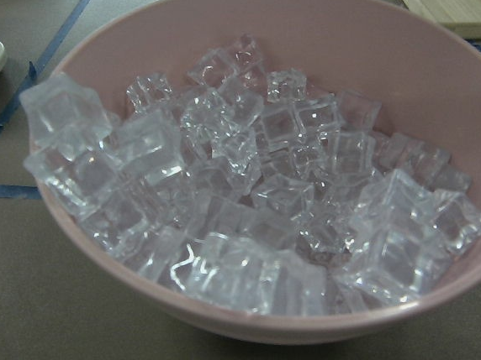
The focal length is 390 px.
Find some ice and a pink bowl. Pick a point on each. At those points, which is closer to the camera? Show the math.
Ice: pixel (285, 83), depth ≈ 23.5 cm
Pink bowl: pixel (444, 95), depth ≈ 20.3 cm
Depths: 20.3 < 23.5
Closer: pink bowl
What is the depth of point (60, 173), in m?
0.131
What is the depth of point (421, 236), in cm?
14.1
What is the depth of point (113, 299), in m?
0.202
